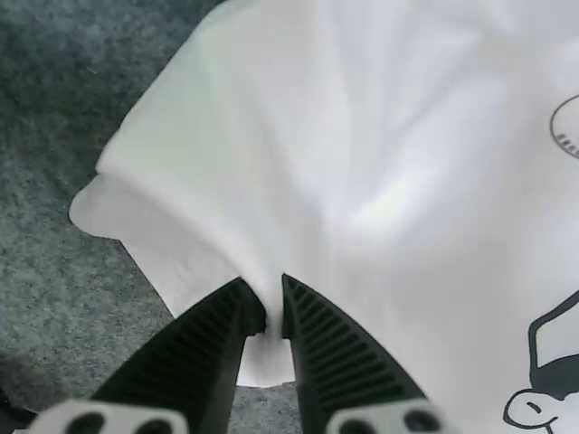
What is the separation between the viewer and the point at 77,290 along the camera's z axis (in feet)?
0.571

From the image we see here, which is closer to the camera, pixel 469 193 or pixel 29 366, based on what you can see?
pixel 469 193

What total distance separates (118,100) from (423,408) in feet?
0.417

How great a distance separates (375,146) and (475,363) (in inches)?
4.22

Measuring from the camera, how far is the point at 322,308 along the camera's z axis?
111 millimetres

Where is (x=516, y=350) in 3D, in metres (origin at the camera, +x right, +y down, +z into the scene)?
(0.091, 0.056, 0.171)

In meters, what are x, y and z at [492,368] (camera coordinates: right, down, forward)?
(0.083, 0.065, 0.176)

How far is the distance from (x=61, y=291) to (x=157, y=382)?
0.115 meters

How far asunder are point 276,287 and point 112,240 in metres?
0.076

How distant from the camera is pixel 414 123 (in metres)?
0.131

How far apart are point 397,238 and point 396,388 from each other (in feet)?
0.236

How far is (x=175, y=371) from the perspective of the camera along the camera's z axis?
8.8 cm

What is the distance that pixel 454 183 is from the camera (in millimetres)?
141

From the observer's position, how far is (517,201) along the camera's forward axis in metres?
0.143

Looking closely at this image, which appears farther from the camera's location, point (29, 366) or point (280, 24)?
point (29, 366)

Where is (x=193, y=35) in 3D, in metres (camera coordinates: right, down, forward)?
(-0.032, -0.055, 0.124)

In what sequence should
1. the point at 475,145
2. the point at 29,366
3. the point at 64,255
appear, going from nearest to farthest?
1. the point at 475,145
2. the point at 64,255
3. the point at 29,366

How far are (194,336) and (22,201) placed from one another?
0.103 m

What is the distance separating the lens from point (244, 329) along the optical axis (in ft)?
0.369

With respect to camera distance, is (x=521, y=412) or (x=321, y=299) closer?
(x=321, y=299)

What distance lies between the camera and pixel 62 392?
0.206m

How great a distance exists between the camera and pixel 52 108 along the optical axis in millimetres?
138

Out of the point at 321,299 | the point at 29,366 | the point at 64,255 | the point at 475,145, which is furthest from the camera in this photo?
the point at 29,366
